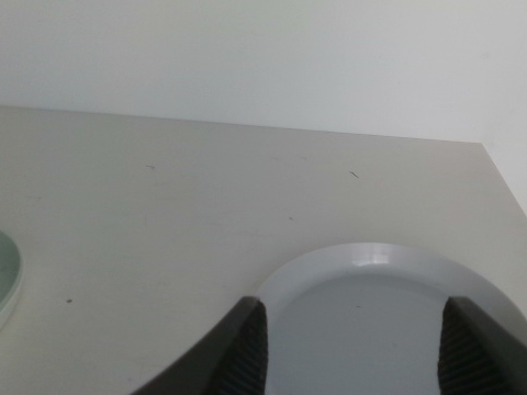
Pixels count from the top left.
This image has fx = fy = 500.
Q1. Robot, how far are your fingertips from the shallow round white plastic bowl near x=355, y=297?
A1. 9.7 in.

